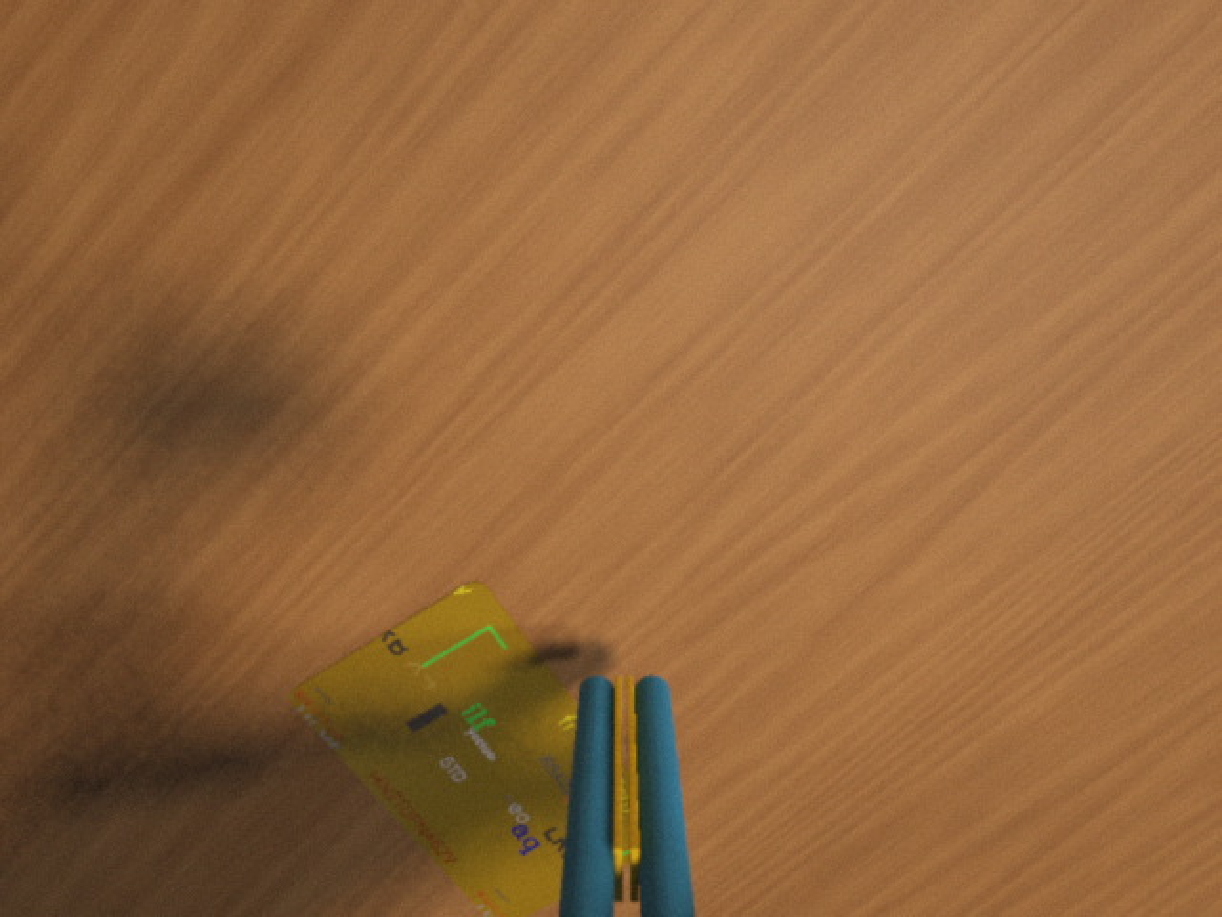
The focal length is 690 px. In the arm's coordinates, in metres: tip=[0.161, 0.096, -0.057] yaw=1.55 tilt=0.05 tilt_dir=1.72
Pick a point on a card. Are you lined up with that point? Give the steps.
Card: at (461, 746)
Spot straight below the gripper: (617, 631)
Error right in the image ≈ -0.037 m
Error up in the image ≈ -0.029 m
Image right, in the arm's axes = (cos(yaw), sin(yaw)) = (cos(1.55), sin(1.55)) = (0.021, 1.000)
Image up, in the arm's axes = (-sin(yaw), cos(yaw)) = (-1.000, 0.021)
Move = error right × image right + error up × image up = -0.037 × (0.021, 1.000) + (-0.029) × (-1.000, 0.021) = (0.028, -0.038) m
Goal = tip + move = (0.161, 0.096) + (0.028, -0.038) = (0.189, 0.058) m
Distance to move = √(0.028² + (-0.038)²) = 0.047 m
Lined up (within 0.02 m)? 0.047 ≥ 0.02, so no
